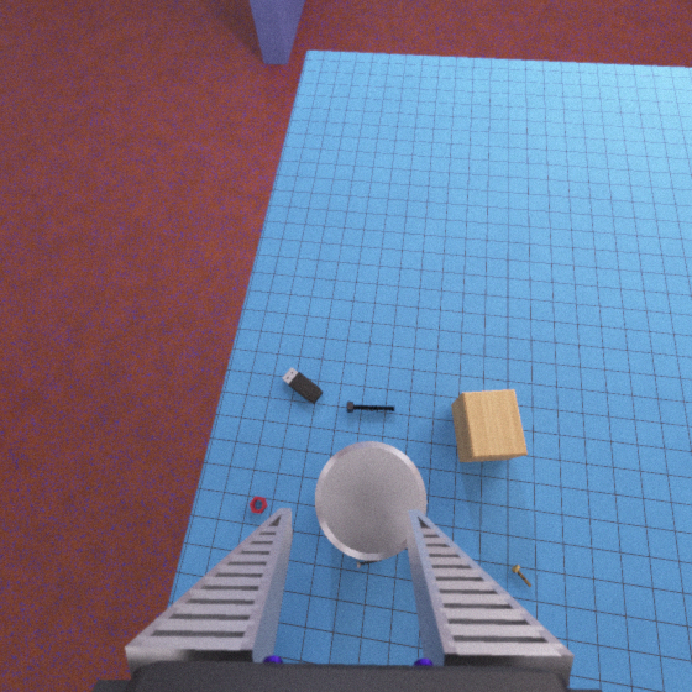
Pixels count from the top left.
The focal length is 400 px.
**Question:** How far is the nut at (263, 504) from me, looking through this camera (inches)?
**Answer:** 13.6 inches

**Question:** I want to know how far the can at (368, 499) is from the camera. Give it in inches.
**Answer:** 9.2 inches

**Question:** how far apart the plug at (303, 386) and the can at (368, 499)
Give it in inches.
**Answer:** 6.4 inches

**Question:** Depth reading at the block at (488, 426) (inches)?
**Answer:** 12.5 inches

**Question:** Taking the bolt at (360, 407) as the reference, how far behind it is the surface at (162, 42) in depth (inches)?
**Answer:** 50.1 inches

